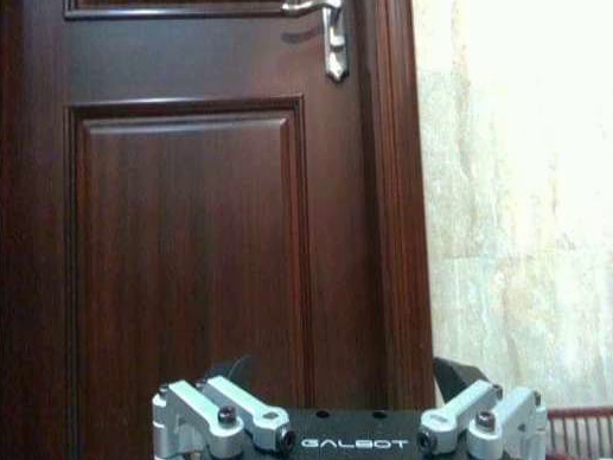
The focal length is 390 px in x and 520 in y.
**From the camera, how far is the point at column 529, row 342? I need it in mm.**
Somewhere near 653 mm.

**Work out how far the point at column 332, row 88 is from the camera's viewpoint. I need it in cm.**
The camera is 78.6 cm from the point at column 332, row 88.

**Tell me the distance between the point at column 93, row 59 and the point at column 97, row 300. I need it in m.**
About 0.351 m.

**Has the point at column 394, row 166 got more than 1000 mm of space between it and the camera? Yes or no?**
No

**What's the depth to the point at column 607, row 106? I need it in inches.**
It's roughly 27.5 in from the lens.

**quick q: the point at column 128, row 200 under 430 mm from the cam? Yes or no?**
No

